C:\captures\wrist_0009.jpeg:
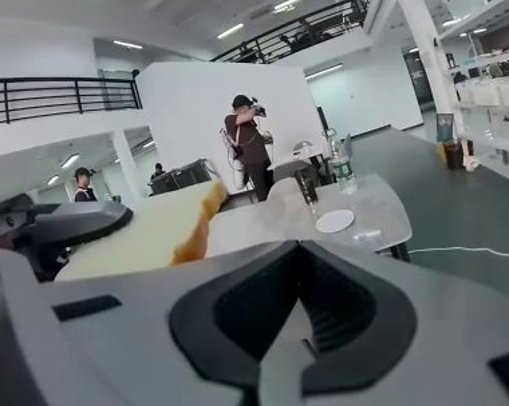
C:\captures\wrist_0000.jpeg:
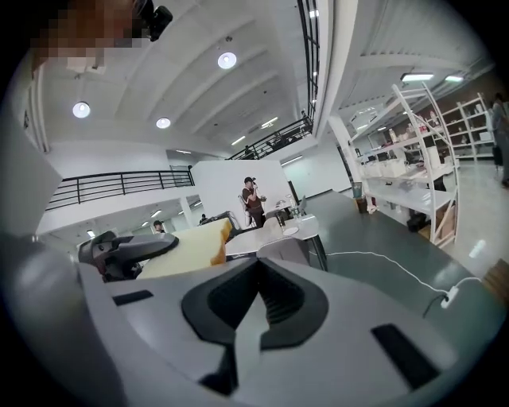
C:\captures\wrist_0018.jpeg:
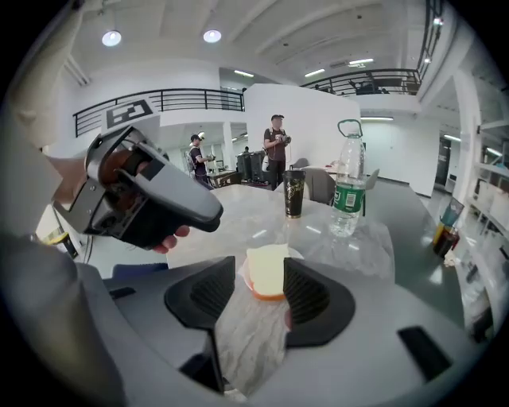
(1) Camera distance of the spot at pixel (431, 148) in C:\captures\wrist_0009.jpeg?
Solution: around 2.4 metres
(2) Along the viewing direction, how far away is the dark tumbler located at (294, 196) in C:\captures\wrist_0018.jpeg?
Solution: around 0.4 metres
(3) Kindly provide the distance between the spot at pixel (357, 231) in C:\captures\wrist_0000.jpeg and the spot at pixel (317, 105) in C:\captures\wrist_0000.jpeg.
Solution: around 3.0 metres
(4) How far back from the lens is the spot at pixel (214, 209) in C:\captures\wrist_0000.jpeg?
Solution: around 4.7 metres
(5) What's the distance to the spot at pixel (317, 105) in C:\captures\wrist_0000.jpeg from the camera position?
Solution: around 2.3 metres
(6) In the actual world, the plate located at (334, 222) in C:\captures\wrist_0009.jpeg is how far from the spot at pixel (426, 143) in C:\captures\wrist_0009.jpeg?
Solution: around 3.5 metres
